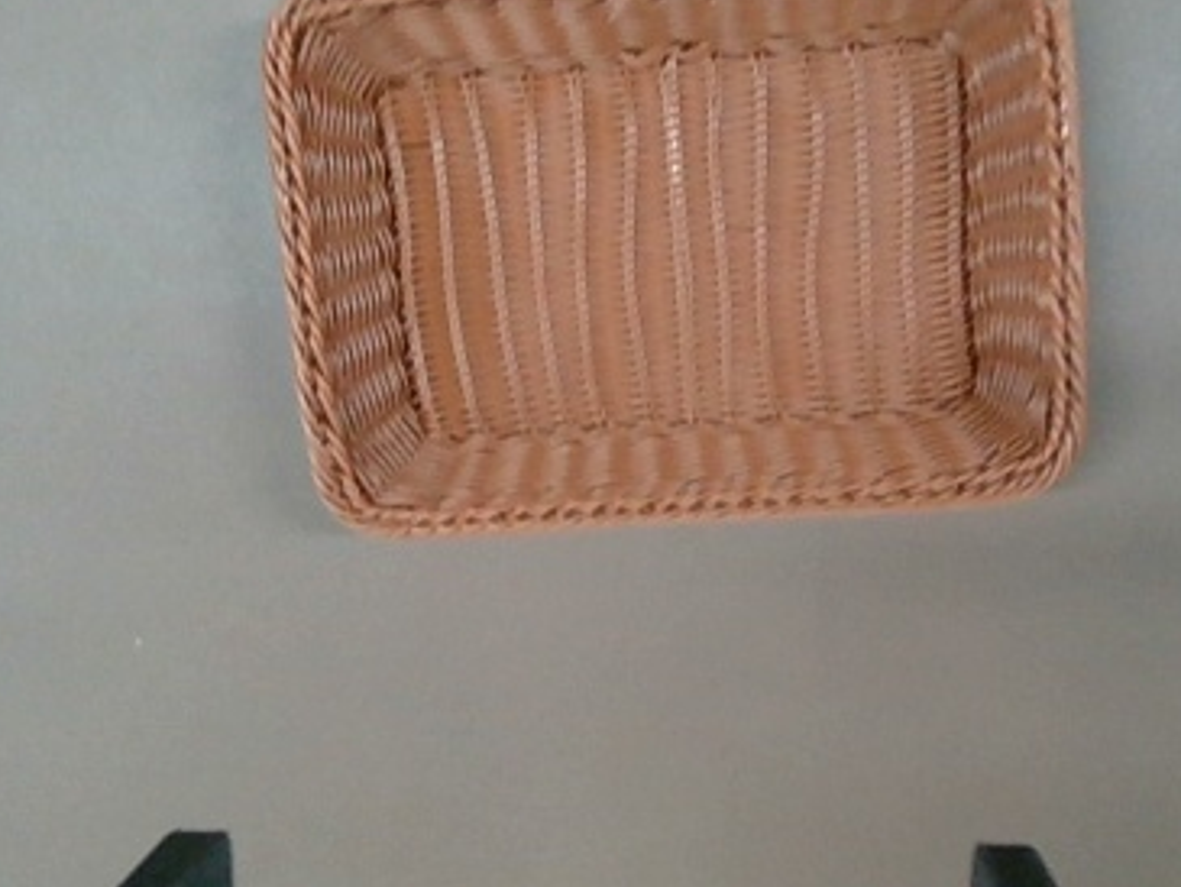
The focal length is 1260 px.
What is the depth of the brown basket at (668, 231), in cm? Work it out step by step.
Actual size ≈ 34.3 cm
Edges: (286, 257), (1077, 210)
Size in the image = √((1077 - 286)² + (257 - 210)²) = 792 px
Distance = focal length · actual size / size in the image = 1260 · 34.3 / 792 = 54.6 cm
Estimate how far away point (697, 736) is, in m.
0.640
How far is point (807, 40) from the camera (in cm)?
58.0
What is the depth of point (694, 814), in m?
0.646
